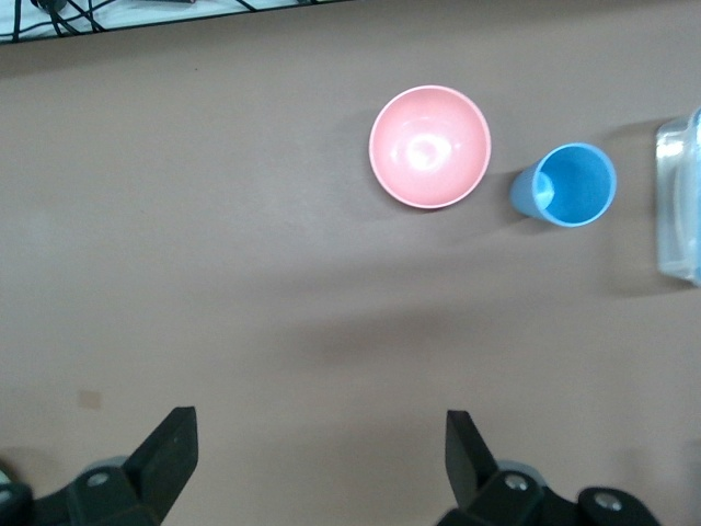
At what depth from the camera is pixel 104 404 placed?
0.561 m

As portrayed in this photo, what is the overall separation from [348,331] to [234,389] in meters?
0.170

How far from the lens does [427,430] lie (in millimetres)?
562

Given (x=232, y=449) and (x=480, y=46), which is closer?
(x=480, y=46)

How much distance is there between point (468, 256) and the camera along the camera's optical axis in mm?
543

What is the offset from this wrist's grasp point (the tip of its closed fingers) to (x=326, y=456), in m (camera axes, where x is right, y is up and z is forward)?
(-0.025, -0.197, 0.402)

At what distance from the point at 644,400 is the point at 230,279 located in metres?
0.569

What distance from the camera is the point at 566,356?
55.3cm

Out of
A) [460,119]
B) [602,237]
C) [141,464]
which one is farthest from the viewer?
[602,237]

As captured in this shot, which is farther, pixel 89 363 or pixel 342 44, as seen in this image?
pixel 89 363

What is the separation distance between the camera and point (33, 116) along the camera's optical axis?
0.530m

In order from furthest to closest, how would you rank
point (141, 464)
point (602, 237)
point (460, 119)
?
point (602, 237)
point (460, 119)
point (141, 464)

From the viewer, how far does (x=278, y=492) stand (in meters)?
0.570

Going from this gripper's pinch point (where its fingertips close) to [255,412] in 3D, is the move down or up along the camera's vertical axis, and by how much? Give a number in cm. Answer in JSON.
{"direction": "down", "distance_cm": 13.6}

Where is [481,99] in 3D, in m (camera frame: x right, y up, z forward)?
(0.160, 0.206, 0.525)

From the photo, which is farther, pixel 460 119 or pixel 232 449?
pixel 232 449

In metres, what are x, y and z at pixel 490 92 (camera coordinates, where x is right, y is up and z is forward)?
(0.170, 0.214, 0.525)

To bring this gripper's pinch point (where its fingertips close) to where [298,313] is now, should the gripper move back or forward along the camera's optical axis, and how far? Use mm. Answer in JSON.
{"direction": "forward", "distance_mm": 385}

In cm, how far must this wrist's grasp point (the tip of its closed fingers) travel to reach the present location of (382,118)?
39.5

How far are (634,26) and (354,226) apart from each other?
423 mm

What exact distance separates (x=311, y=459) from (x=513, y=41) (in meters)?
0.596

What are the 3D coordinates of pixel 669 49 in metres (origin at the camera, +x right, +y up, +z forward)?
(0.391, 0.265, 0.519)

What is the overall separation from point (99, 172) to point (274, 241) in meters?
0.240

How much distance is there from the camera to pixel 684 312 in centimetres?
54.8

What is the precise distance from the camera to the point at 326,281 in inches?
21.48

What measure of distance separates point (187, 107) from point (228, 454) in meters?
0.454

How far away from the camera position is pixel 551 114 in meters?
0.527
